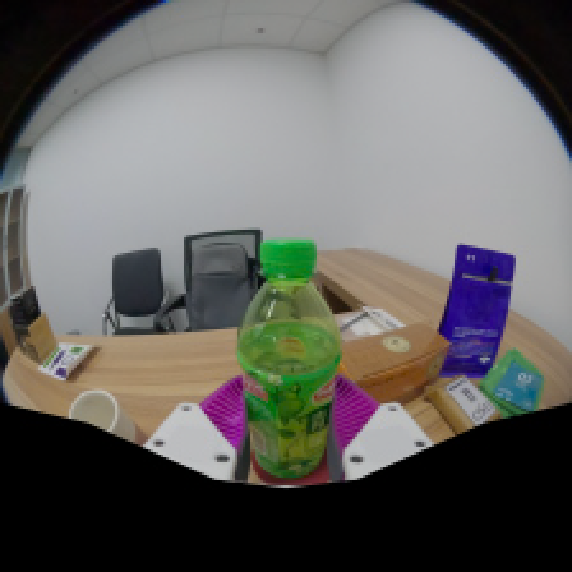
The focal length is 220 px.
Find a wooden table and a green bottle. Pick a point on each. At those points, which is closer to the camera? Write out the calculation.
Wooden table: pixel (409, 277), depth: about 72.7 cm
Green bottle: pixel (289, 384), depth: about 8.6 cm
Compare the depths: 8.6 < 72.7
Answer: green bottle
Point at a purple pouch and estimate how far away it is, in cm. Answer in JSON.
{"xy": [476, 294], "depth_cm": 22.0}
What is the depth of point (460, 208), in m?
0.592
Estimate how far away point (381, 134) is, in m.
0.914
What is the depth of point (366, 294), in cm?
57.6
